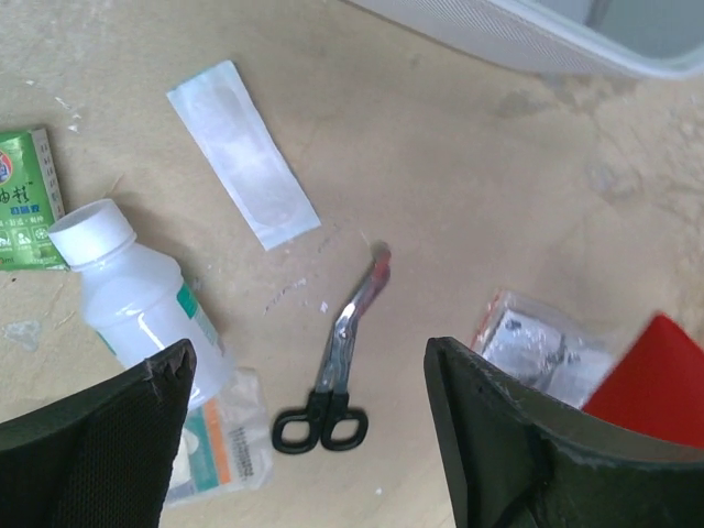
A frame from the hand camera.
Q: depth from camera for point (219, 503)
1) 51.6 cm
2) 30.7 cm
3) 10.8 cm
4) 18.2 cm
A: 2)
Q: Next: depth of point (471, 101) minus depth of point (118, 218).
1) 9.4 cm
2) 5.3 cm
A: 2)
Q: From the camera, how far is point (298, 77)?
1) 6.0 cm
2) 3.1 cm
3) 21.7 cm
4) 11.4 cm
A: 3)
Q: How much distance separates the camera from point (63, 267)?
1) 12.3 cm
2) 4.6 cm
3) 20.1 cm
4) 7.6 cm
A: 3)
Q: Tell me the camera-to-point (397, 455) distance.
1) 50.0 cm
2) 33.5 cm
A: 2)
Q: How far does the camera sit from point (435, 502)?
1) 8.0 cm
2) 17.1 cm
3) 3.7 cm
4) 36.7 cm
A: 4)
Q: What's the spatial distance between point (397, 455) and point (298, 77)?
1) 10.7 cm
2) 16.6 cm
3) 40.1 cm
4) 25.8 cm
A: 4)
